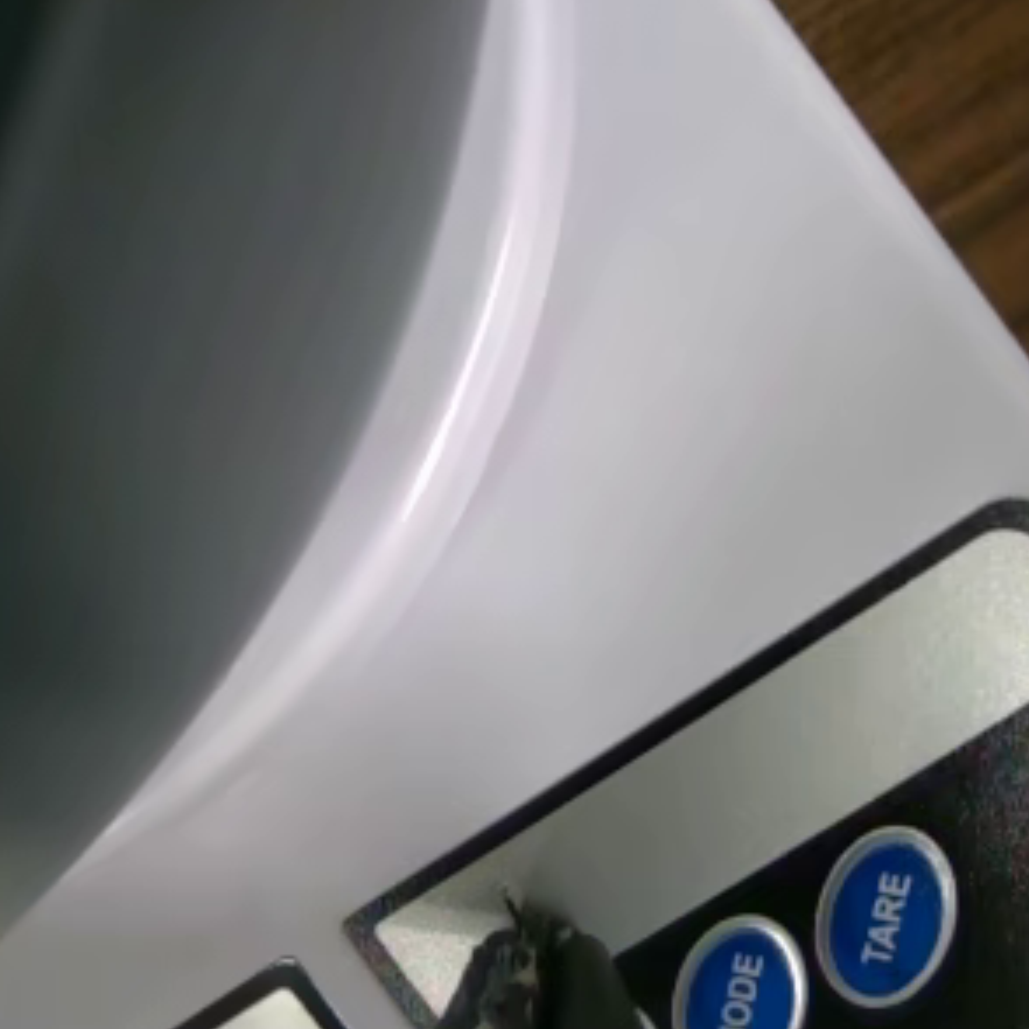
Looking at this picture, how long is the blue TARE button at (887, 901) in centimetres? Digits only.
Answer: 1.5
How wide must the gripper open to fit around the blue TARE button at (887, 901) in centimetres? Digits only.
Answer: 1.1
